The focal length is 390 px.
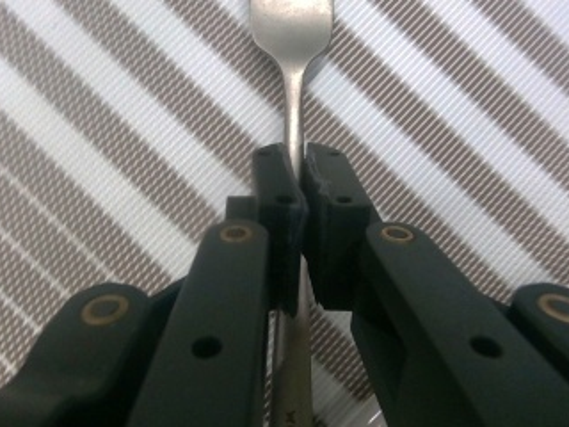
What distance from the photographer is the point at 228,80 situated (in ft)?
0.366

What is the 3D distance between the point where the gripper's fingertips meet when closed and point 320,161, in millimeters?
17

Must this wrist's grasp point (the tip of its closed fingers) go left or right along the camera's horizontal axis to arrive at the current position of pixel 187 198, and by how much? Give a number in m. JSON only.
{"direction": "left", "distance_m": 0.028}

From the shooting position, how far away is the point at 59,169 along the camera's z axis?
106 mm

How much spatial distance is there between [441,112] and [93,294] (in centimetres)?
10.6

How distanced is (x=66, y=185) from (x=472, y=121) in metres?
0.120

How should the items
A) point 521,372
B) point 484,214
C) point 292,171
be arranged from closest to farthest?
1. point 521,372
2. point 292,171
3. point 484,214

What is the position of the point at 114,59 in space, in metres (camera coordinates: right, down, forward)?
(-0.049, -0.044, 0.109)

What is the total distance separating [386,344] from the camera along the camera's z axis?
7.6cm

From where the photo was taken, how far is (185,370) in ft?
0.159

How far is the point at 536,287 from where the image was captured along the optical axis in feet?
0.221

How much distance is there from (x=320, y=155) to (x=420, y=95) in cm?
4.3

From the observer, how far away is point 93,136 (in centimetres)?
10.7

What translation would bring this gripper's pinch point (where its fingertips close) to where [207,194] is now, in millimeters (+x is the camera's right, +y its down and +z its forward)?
(-22, -1, 2)

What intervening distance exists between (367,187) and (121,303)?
76mm

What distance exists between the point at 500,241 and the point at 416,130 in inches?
1.63

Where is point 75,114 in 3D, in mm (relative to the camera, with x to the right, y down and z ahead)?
(-60, -28, 107)

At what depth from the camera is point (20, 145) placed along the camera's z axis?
105 mm

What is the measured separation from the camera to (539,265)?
0.118 m

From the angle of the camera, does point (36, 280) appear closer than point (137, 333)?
No

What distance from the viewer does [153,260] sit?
0.107 metres

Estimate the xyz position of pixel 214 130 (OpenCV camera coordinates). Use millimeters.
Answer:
(-20, -24, 111)

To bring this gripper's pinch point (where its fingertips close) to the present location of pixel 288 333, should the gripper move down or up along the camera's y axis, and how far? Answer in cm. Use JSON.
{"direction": "down", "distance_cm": 3.4}

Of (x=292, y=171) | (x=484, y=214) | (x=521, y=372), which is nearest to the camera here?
(x=521, y=372)

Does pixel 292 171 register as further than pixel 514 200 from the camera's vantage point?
No

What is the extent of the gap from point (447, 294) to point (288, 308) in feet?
0.124
